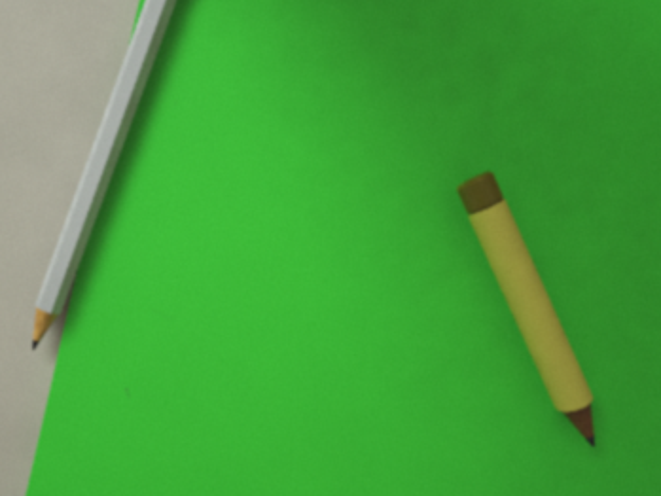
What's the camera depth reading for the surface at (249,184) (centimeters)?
21.2 cm
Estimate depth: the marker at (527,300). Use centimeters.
21.5 cm
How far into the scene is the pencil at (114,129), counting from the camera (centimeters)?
19.6 cm
